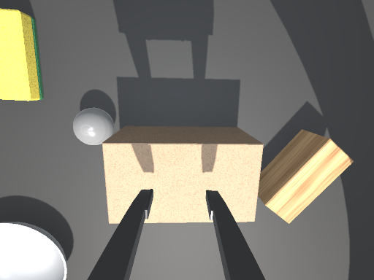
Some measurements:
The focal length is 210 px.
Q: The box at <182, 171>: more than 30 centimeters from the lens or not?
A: No.
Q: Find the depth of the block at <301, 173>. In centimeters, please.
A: Roughly 22.6 centimeters from the viewpoint.
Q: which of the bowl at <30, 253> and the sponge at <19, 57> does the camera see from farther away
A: The bowl sits farther back.
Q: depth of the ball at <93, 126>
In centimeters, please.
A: Close to 21.5 centimeters.
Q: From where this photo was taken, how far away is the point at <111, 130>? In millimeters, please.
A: 232 millimeters, roughly.
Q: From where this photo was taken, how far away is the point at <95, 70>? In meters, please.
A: Close to 0.240 meters.
